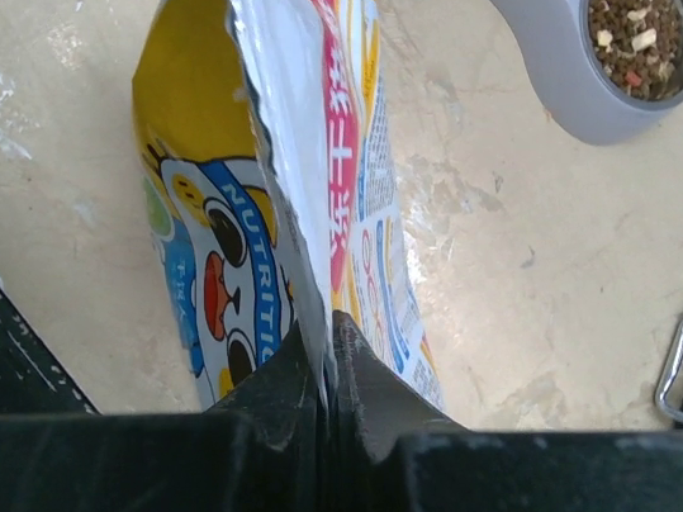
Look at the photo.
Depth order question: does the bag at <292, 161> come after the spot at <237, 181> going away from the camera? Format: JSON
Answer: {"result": false}
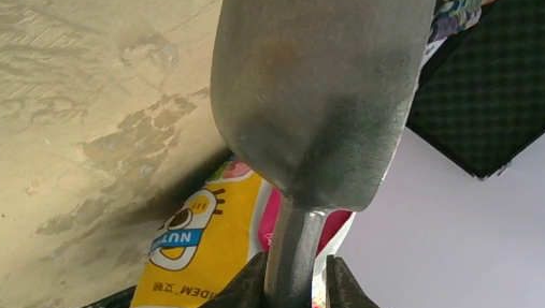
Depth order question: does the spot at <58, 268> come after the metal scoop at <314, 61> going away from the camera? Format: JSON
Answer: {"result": true}
